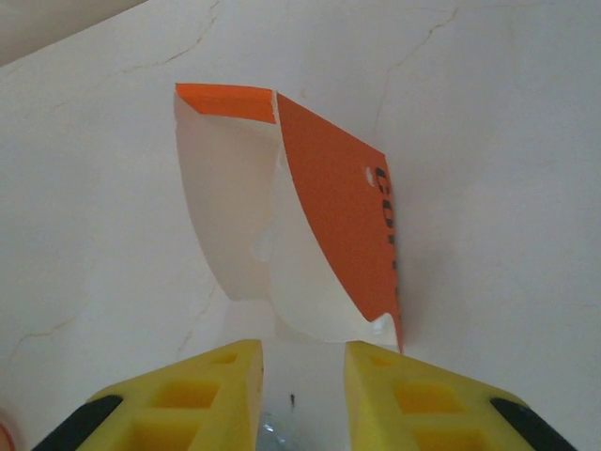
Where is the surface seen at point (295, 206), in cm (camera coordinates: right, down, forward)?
(-0.1, -0.7, 14.4)

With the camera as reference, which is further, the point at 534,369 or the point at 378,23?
the point at 378,23

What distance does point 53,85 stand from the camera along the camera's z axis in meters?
0.369

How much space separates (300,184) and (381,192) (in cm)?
9.4

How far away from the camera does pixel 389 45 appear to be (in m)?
0.256

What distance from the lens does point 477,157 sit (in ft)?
0.754

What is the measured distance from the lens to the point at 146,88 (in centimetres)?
32.7

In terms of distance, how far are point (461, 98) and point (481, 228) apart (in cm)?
8.5

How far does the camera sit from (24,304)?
0.352 meters

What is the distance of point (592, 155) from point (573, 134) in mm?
16

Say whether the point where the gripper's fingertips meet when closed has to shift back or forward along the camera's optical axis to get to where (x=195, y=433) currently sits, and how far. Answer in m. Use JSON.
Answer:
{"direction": "back", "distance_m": 0.037}

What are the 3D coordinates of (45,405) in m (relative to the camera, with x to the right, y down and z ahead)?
(-0.228, 0.162, 0.330)

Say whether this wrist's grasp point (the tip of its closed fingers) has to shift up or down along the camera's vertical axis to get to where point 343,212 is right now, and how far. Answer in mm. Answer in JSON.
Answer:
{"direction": "up", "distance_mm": 39}

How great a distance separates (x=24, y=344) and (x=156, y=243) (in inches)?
6.93

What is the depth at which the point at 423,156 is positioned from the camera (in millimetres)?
241

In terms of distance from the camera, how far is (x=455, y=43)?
241mm

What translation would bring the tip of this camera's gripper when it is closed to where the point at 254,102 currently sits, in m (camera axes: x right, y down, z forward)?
(-0.018, -0.080, 0.044)

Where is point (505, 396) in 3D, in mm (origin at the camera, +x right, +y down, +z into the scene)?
(37, 30, 64)

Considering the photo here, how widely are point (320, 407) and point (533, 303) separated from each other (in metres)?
0.148

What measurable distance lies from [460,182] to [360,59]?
0.113 m

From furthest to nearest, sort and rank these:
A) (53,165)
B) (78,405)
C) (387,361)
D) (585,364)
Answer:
1. (53,165)
2. (78,405)
3. (585,364)
4. (387,361)

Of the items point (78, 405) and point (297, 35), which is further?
point (78, 405)

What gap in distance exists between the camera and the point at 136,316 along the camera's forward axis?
0.306 meters

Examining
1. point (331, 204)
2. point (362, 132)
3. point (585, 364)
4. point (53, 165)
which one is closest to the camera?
point (331, 204)

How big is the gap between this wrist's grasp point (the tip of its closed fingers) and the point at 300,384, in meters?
0.176

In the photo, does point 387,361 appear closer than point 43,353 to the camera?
Yes

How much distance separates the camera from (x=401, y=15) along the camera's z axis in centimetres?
25.5
